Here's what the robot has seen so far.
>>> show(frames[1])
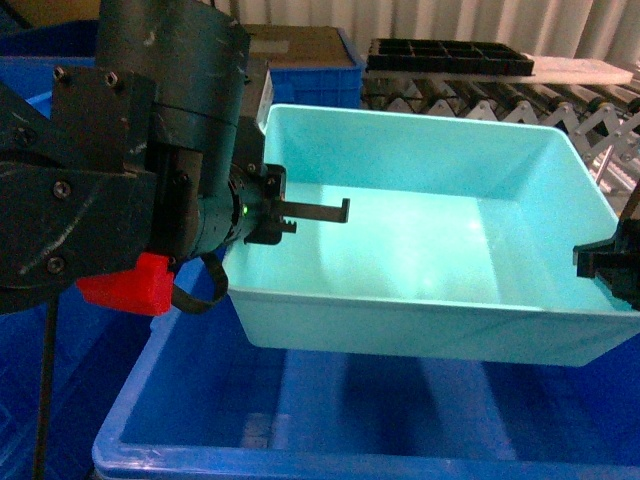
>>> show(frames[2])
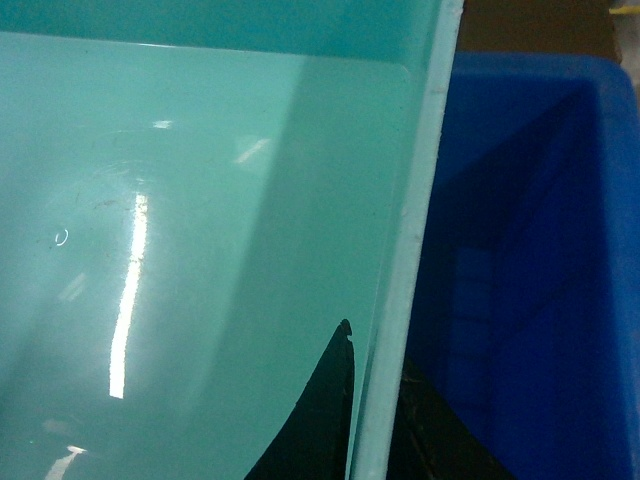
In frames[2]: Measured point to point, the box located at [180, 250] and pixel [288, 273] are 4.7 cm apart.
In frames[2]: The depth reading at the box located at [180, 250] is 16.6 cm.
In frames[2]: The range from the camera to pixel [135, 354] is 15.7 cm.
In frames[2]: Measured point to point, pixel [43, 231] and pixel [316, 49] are 14.5 cm apart.
